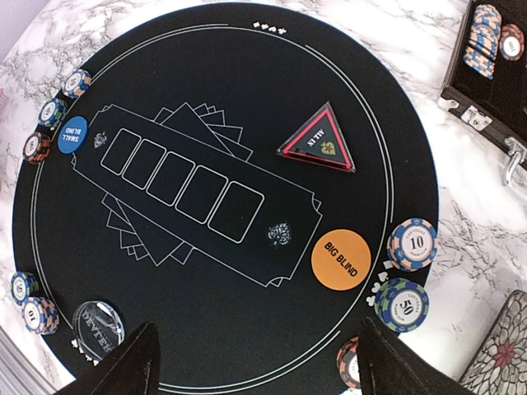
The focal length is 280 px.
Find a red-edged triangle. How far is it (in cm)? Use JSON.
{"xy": [317, 143], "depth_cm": 24.0}
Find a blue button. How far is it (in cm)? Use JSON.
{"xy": [74, 132], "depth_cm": 28.5}
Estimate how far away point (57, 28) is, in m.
0.372
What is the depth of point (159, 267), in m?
0.236
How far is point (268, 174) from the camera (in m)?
0.244
